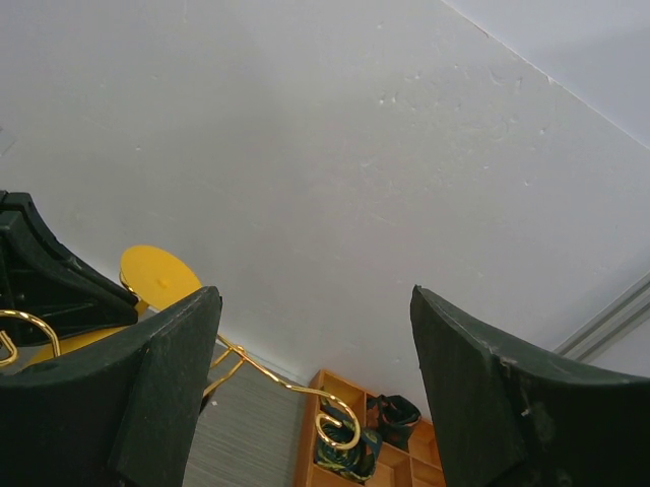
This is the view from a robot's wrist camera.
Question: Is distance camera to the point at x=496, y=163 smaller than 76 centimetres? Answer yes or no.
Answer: yes

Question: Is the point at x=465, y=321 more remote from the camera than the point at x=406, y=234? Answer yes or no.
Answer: no

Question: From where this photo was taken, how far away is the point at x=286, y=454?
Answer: 57.2 centimetres

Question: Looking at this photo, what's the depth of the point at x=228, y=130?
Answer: 52.8 centimetres

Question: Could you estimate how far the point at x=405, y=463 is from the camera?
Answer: 62.1 centimetres

